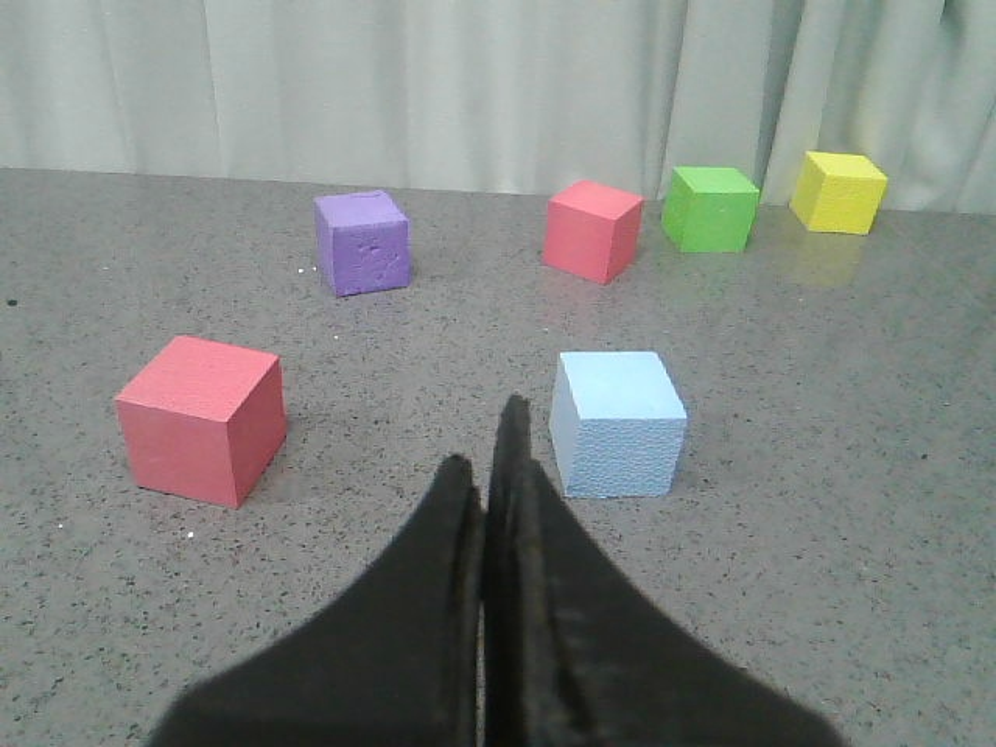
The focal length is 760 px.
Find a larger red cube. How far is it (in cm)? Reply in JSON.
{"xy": [593, 218], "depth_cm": 61.1}
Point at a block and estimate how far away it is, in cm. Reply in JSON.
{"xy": [203, 419], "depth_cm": 37.5}
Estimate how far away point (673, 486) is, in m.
0.444
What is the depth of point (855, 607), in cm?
38.2
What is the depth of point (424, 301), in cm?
59.5
